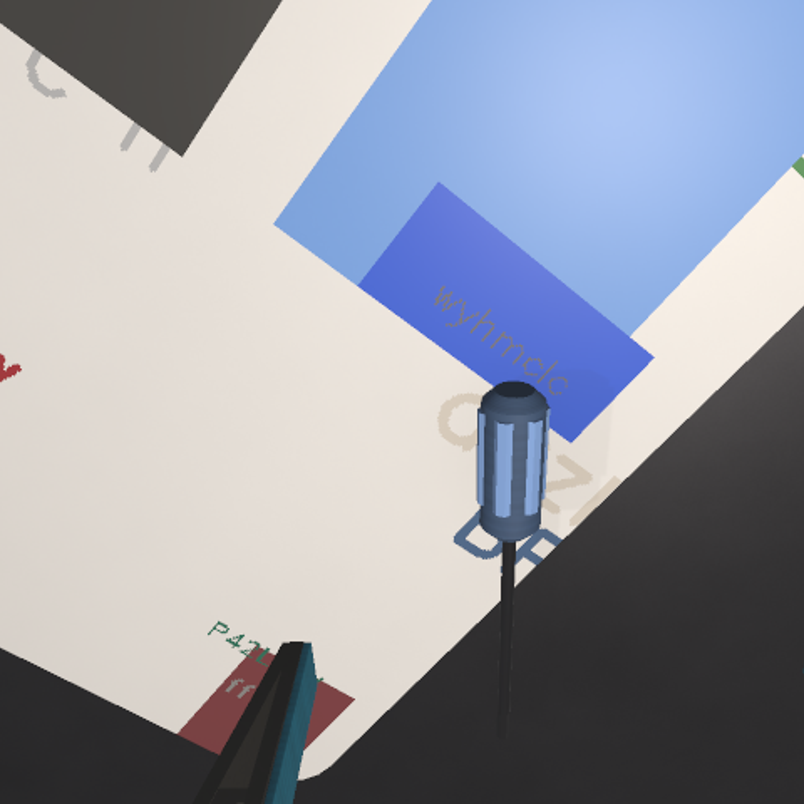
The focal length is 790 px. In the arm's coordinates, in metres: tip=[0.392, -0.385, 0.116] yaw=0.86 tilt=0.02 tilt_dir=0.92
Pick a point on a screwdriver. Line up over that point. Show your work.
Screwdriver: pixel (510, 496)
Going straight down, the gripper lands at: (519, 442)
Gap right in the image ≈ -0.002 m
Gap up in the image ≈ -0.015 m
Image right, in the arm's axes = (cos(yaw), sin(yaw)) = (cos(0.86), sin(0.86)) = (0.652, 0.758)
Image up, in the arm's axes = (-sin(yaw), cos(yaw)) = (-0.758, 0.652)
Move = gap right × image right + gap up × image up = -0.002 × (0.652, 0.758) + (-0.015) × (-0.758, 0.652) = (0.010, -0.011) m
New position = tip + move = (0.392, -0.385) + (0.010, -0.011) = (0.402, -0.396) m
Distance to move = √(0.010² + (-0.011)²) = 0.015 m
Lined up to begin with (within 0.02 m)? 0.015 < 0.02, so yes
